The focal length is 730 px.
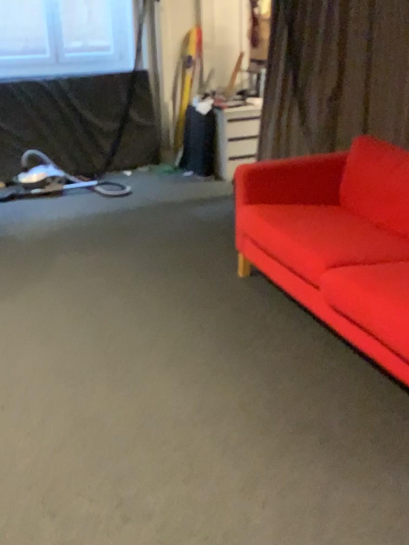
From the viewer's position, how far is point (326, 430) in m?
2.63

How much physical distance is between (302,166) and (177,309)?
106 cm

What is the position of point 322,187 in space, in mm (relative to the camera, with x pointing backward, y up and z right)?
(-3982, 469, 656)

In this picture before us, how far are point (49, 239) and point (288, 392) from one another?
237 centimetres

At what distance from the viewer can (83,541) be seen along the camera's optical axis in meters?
2.16

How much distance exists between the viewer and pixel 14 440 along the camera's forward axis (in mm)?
2645

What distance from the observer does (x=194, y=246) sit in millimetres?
4559

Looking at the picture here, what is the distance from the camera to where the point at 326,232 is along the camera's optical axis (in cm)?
343

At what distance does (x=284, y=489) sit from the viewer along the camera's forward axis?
234cm

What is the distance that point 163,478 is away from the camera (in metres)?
2.41

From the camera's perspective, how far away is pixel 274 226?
3593 mm

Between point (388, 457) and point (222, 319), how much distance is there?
4.18 feet

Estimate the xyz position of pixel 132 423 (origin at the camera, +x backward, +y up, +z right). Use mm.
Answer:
(-2723, -555, -266)

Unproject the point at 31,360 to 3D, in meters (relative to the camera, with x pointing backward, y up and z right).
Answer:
(-3.21, -0.38, -0.75)

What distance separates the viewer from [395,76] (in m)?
4.16
